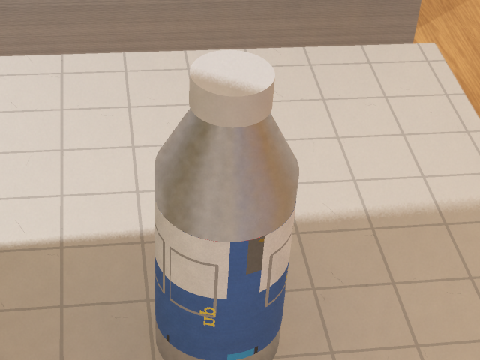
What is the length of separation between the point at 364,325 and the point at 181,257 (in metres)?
0.111

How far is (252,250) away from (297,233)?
124mm

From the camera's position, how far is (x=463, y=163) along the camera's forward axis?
51.9 centimetres

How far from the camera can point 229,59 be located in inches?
13.08

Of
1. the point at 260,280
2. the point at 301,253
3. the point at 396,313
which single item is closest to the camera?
the point at 260,280

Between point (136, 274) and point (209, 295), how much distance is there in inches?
3.50

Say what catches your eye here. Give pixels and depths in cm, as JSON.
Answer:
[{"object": "bottle", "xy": [223, 216], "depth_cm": 33.2}]

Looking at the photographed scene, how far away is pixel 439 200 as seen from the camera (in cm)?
49.3

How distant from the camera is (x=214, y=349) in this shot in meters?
0.377

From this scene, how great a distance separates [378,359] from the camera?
0.406m

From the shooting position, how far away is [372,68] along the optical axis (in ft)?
1.942

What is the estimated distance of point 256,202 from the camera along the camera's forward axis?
33.2 cm

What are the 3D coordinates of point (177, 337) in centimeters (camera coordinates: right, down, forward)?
(-2.6, 6.4, 38.0)

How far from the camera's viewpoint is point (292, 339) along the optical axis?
41.2 centimetres

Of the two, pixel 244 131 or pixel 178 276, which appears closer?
pixel 244 131

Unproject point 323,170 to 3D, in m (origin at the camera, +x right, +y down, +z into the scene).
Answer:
(0.046, -0.005, 0.508)

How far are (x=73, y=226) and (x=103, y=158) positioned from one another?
5.7 centimetres

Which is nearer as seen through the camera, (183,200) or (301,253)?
(183,200)
